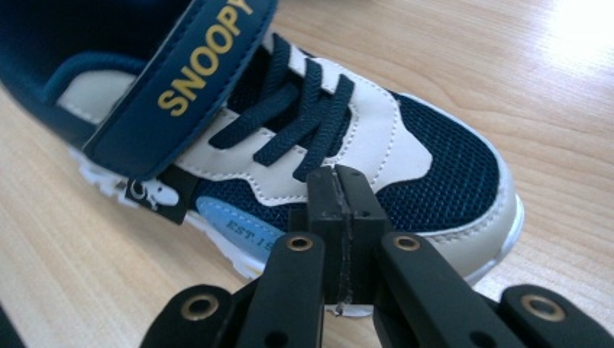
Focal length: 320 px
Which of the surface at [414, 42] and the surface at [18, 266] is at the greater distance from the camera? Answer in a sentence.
My answer is the surface at [414, 42].

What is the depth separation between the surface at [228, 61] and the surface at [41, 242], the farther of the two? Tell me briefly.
Close to 6.5 centimeters.

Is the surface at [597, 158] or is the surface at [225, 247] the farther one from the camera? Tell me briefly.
The surface at [597, 158], by depth.

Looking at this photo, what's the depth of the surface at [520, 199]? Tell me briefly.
Roughly 14.5 centimeters.

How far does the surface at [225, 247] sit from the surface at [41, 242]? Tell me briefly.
Around 12.3 centimeters.

